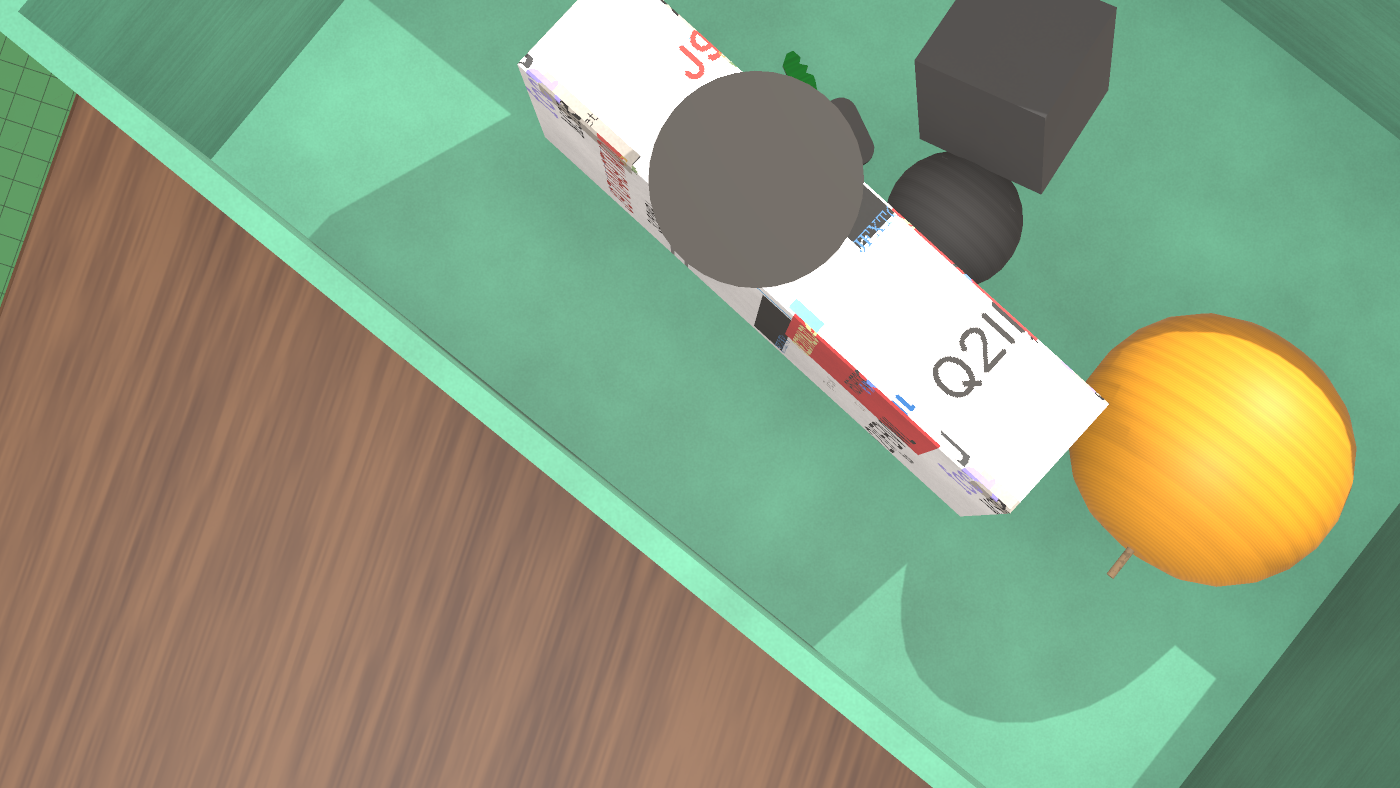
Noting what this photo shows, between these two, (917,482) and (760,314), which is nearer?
(760,314)

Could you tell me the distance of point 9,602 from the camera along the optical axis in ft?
1.892

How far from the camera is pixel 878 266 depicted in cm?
48.9

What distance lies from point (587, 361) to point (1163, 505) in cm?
18.7

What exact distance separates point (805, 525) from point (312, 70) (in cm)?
21.8

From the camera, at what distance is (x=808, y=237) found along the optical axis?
0.462 m

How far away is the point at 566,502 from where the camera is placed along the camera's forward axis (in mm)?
579

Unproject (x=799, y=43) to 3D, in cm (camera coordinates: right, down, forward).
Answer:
(3.2, -11.4, 58.8)

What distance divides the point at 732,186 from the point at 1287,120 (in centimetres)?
22.4

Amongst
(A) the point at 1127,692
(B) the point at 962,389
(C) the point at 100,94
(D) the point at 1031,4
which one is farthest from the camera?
(A) the point at 1127,692

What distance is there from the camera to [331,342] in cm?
58.3

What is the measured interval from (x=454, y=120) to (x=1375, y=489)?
1.049 feet

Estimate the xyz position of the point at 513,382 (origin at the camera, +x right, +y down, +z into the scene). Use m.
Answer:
(-0.060, -0.004, 0.579)

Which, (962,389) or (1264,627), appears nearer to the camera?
(962,389)

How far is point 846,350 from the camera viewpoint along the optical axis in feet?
1.597

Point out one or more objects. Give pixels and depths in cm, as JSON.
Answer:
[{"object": "cap", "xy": [756, 179], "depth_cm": 46.2}, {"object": "ball", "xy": [961, 212], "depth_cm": 54.1}]

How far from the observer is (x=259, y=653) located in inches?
22.66

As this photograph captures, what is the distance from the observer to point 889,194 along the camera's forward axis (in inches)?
23.01
